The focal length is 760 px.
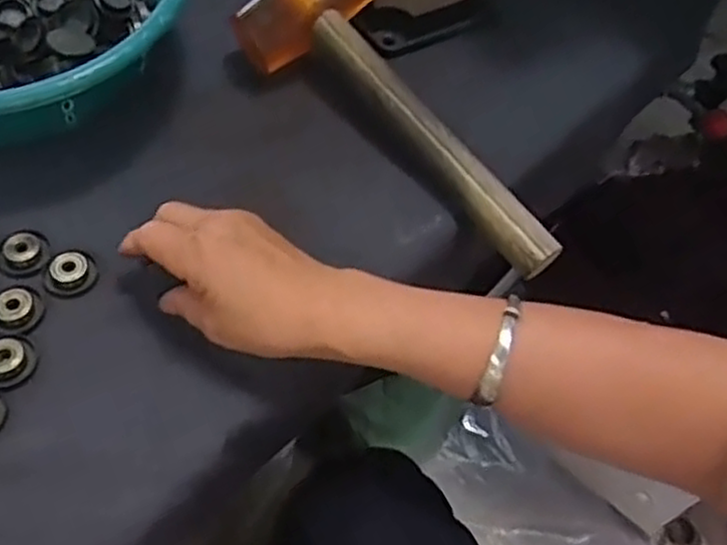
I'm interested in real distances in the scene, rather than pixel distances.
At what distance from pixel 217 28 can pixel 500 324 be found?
348 mm

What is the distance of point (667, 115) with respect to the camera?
1276mm

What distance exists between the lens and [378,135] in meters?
0.528

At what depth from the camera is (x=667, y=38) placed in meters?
0.849

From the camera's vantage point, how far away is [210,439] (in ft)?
1.361

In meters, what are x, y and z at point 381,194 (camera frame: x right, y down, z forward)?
(0.012, -0.053, 0.513)

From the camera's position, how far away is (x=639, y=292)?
0.770m

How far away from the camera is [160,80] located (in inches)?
22.32

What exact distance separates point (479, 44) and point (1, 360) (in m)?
0.436

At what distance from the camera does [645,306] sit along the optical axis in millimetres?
771

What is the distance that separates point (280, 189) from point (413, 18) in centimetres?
18.8

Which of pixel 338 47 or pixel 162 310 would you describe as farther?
pixel 338 47

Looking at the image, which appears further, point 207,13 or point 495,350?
point 207,13

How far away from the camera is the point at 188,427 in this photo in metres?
0.418

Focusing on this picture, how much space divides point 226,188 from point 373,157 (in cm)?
10.5

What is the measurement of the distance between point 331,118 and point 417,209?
0.102 meters

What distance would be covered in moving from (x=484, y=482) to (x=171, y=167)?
0.495m

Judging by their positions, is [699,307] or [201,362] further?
[699,307]

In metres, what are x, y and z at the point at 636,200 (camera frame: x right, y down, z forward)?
(0.263, -0.070, 0.752)

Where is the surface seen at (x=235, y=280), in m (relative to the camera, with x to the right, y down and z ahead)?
(-0.065, 0.004, 0.381)

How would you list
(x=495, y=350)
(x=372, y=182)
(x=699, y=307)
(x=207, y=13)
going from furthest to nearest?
(x=699, y=307), (x=207, y=13), (x=372, y=182), (x=495, y=350)

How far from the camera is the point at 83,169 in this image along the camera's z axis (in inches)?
20.88

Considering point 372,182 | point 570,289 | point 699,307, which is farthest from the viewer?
point 570,289
